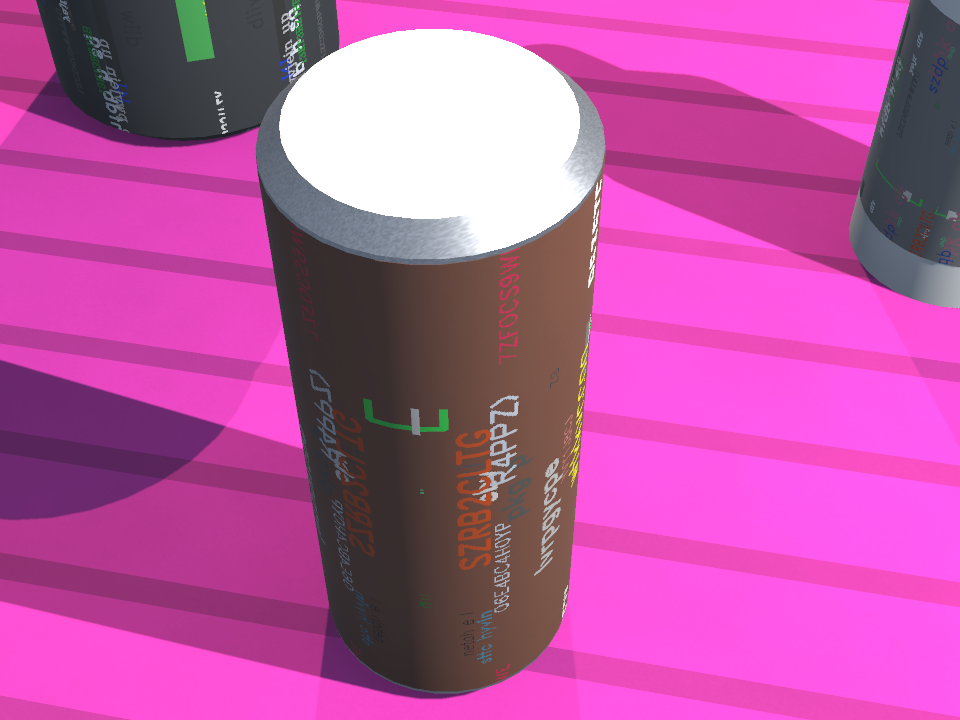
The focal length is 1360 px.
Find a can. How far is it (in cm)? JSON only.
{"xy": [438, 340], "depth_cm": 20.1}
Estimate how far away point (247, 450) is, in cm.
33.1
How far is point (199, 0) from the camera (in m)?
0.367
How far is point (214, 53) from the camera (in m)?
0.381
